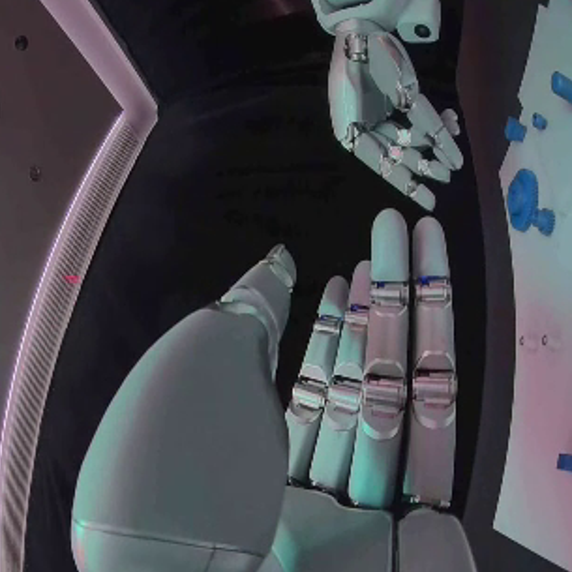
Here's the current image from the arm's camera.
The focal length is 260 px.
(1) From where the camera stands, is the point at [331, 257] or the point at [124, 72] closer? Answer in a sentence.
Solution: The closer one is the point at [331, 257].
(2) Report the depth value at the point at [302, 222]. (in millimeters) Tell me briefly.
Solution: Roughly 780 mm from the viewpoint.
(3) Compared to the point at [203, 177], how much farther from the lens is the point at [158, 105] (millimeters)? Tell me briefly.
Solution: Something like 431 mm.
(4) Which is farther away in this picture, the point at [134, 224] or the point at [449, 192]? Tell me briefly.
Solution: Looks like the point at [134, 224].
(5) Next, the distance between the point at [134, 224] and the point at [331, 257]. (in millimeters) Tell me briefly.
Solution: roughly 951 mm
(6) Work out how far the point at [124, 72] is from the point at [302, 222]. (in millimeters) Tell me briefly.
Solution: About 1476 mm apart.
